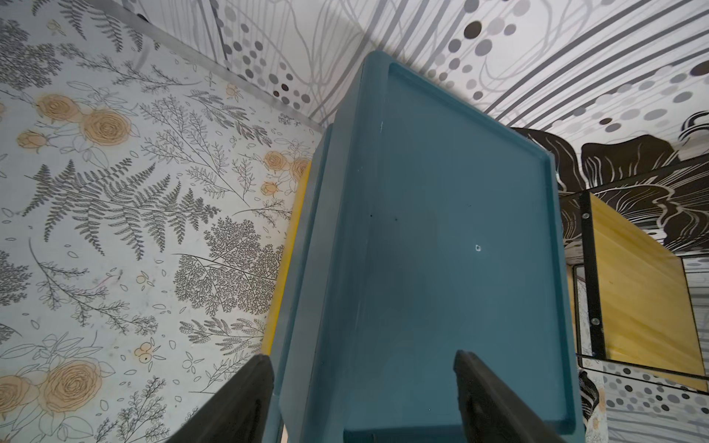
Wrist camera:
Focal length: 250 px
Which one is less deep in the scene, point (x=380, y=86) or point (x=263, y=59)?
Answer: point (x=380, y=86)
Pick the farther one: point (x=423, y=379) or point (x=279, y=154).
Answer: point (x=279, y=154)
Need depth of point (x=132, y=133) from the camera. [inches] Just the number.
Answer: 10.9
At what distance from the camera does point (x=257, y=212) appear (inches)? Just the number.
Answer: 12.5
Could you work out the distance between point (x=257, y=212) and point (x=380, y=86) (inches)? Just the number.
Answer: 9.1
